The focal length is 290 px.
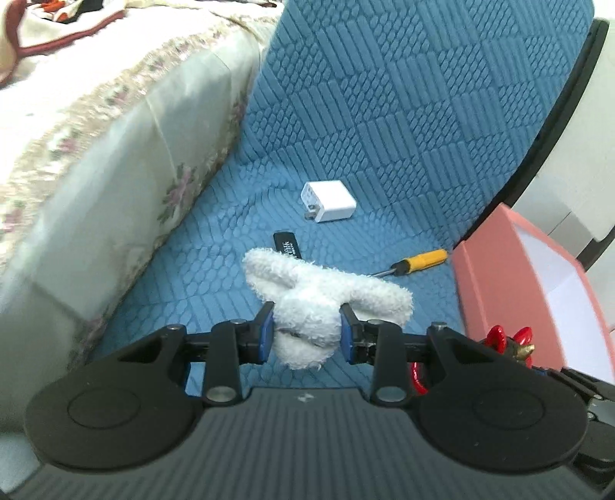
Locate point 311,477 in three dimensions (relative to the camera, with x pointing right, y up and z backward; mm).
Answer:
(1, -40, -37)

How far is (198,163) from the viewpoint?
0.282 metres

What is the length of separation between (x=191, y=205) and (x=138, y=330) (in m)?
0.156

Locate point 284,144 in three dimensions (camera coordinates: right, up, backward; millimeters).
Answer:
(-31, 131, -360)

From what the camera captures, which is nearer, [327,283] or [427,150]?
[327,283]

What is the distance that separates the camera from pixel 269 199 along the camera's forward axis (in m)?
0.350

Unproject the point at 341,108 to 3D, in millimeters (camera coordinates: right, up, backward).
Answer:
(41, 165, -322)

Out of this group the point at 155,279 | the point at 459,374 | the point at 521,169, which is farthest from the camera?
the point at 521,169

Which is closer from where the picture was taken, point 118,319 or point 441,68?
point 118,319

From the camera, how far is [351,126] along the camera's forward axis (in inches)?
13.16

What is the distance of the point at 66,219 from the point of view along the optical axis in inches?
4.44

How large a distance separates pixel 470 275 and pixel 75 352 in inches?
17.43

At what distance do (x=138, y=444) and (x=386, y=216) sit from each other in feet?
1.309

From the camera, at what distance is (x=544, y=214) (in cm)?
61.4

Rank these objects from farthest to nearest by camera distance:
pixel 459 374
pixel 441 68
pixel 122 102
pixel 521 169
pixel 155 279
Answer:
pixel 521 169, pixel 441 68, pixel 155 279, pixel 122 102, pixel 459 374

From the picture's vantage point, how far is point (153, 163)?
193mm

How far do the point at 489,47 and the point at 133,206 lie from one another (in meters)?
0.399

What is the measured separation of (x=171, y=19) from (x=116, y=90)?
0.211 metres

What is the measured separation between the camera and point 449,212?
37.8 cm

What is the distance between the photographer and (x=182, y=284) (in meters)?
0.238

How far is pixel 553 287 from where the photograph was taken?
426 mm

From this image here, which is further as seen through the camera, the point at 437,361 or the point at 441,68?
the point at 441,68

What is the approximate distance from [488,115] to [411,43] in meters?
0.130
